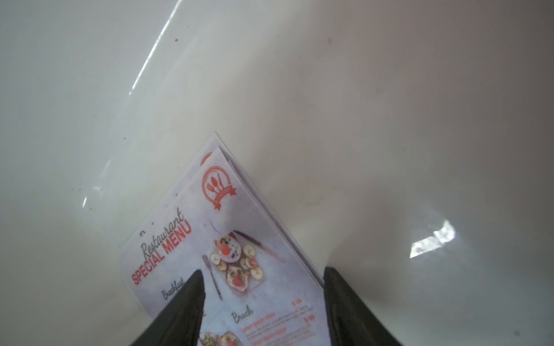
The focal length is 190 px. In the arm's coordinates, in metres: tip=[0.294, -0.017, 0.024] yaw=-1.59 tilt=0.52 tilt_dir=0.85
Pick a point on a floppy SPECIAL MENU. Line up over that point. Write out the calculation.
Floppy SPECIAL MENU: pixel (212, 228)
Where the gripper would land: (275, 266)
Offset right in the picture: about -0.041 m
Offset up in the picture: about 0.014 m
Picture right, in the arm's axes = (cos(yaw), sin(yaw)) = (cos(-1.59), sin(-1.59)) = (-0.019, -1.000)
Picture up, in the arm's axes = (-sin(yaw), cos(yaw)) = (1.000, -0.019)
Move = offset right * picture right + offset up * picture up = -0.041 * (-0.019, -1.000) + 0.014 * (1.000, -0.019) = (0.015, 0.041) m
Goal = tip + move = (0.294, -0.017) + (0.015, 0.041) = (0.309, 0.024) m
Length of the move = sqrt(0.015^2 + 0.041^2) = 0.044 m
Lined up to begin with (within 0.02 m)? 0.044 >= 0.02, so no
